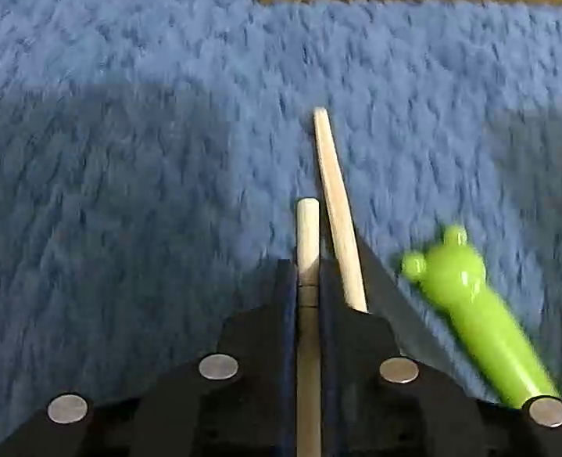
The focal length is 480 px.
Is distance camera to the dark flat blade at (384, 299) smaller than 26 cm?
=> yes
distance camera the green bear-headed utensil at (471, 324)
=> 12.3 cm
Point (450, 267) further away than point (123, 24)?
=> no
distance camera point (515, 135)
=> 15.2 cm
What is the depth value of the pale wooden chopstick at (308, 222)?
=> 13.3 cm
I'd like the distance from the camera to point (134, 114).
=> 13.9 cm
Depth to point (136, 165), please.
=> 13.4 cm
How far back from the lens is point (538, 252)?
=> 13.9 cm
